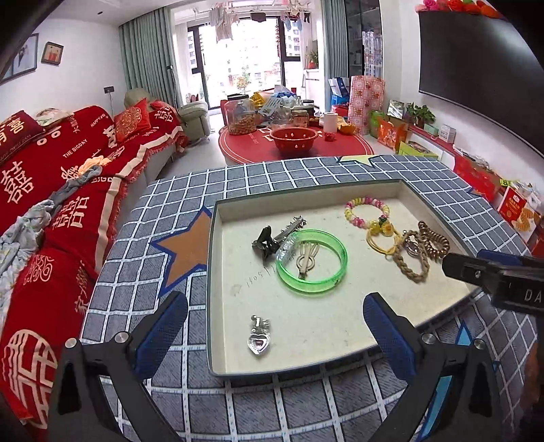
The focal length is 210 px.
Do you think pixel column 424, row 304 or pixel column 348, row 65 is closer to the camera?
Should be pixel column 424, row 304.
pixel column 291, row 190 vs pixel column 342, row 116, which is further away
I'd go with pixel column 342, row 116.
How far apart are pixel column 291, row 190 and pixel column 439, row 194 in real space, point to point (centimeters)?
About 30.2 centimetres, straight-line.
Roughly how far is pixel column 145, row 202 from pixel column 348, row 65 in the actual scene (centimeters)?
Straight line: 352.2 centimetres.
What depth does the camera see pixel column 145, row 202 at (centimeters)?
The depth is 34.8 centimetres.
